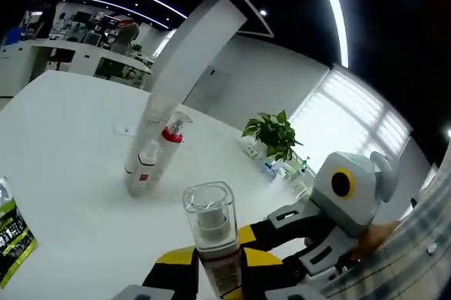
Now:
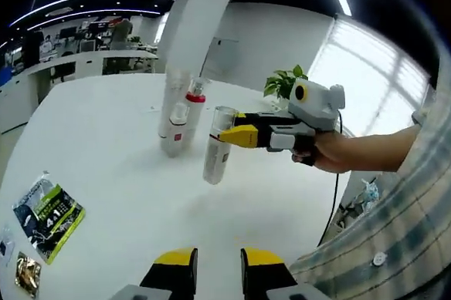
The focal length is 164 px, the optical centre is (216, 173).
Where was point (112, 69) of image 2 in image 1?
[106, 70]
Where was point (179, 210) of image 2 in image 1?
[134, 261]
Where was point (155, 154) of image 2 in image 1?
[119, 189]
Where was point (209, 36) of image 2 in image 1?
[204, 64]
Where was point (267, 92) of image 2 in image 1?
[246, 132]
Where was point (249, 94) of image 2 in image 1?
[227, 133]
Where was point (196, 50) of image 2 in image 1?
[188, 75]
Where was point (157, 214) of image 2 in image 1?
[110, 262]
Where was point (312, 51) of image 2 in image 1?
[299, 97]
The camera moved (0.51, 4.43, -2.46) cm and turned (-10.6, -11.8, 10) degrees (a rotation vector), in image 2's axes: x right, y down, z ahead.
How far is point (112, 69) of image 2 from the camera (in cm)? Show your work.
Same point in image 1: (106, 70)
Lens distortion: too large to triangulate
Depth by eye ≈ 216.0 cm
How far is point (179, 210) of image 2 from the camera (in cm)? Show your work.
Same point in image 1: (134, 261)
Lens distortion: too large to triangulate
Depth by eye ≈ 25.5 cm
